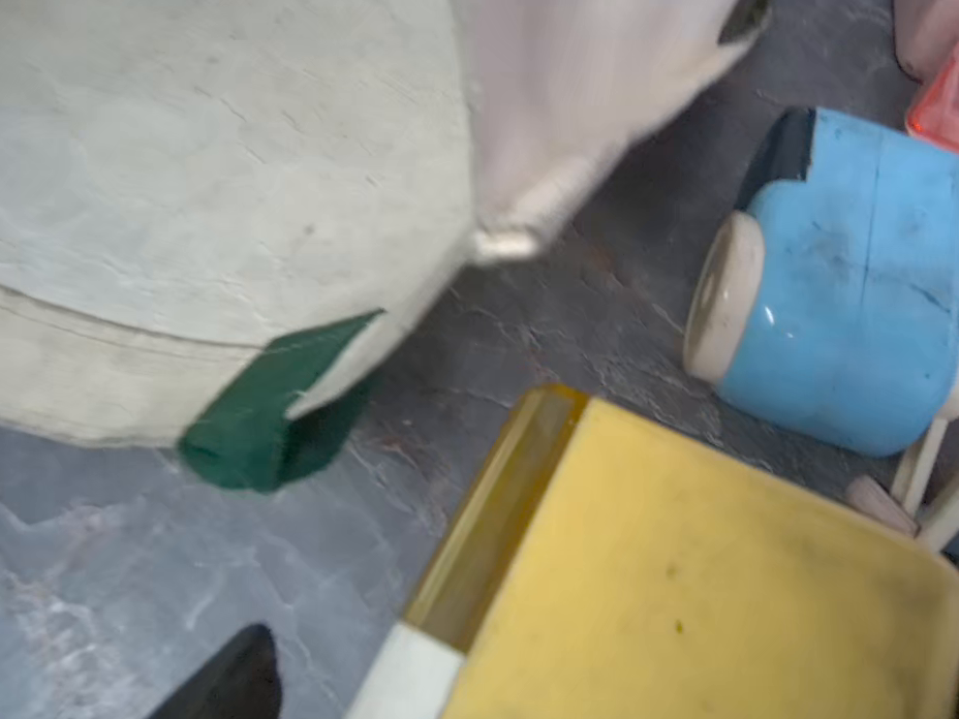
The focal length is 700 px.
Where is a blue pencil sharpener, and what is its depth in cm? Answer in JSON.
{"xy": [827, 298], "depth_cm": 18.5}
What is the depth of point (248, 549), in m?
0.19
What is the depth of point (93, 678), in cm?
17.6
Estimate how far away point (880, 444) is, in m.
0.20
